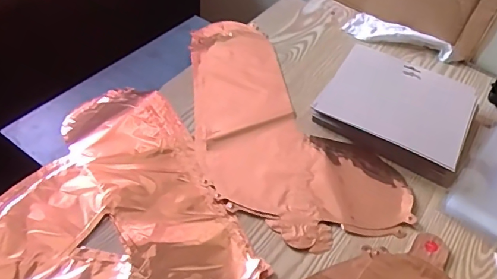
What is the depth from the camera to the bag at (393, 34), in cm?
78.9
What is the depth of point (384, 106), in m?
0.619
